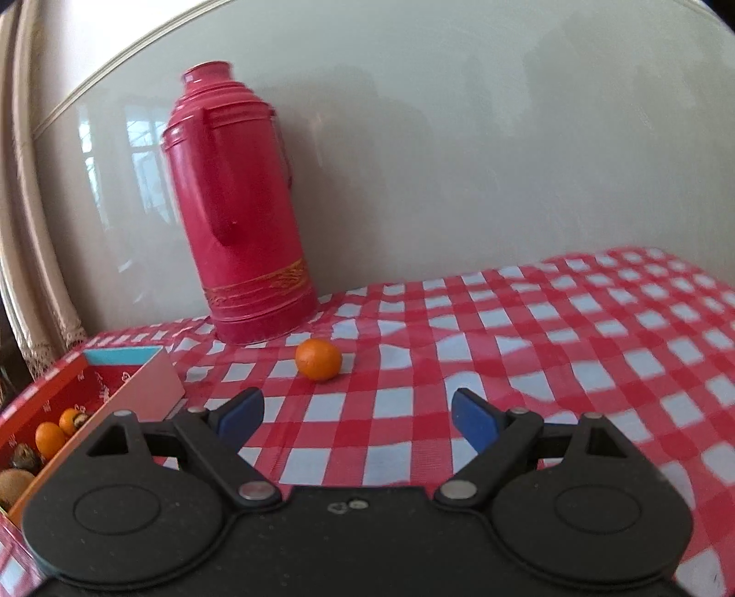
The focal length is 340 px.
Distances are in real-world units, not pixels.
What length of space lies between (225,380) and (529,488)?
304 mm

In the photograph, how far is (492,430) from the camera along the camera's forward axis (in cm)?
9.6

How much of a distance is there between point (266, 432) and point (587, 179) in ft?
1.639

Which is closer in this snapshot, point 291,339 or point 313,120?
point 291,339

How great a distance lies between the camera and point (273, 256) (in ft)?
1.176

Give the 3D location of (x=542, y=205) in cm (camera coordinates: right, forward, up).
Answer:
(25.1, 40.7, 14.5)

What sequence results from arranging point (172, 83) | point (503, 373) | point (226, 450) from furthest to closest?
point (172, 83) > point (503, 373) > point (226, 450)

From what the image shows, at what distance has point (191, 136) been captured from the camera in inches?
10.19

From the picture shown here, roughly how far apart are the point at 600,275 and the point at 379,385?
0.309m

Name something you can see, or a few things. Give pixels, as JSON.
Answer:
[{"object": "box", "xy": [59, 380]}]

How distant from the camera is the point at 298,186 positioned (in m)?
0.440

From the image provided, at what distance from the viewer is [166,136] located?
0.304m

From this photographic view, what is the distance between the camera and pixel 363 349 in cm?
31.1

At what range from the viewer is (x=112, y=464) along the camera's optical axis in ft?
0.177

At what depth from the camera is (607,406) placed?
172mm

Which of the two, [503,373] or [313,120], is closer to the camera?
[503,373]

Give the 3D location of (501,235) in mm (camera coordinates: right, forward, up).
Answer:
(195, 432, 102)

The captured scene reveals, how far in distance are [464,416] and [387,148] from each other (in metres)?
0.384
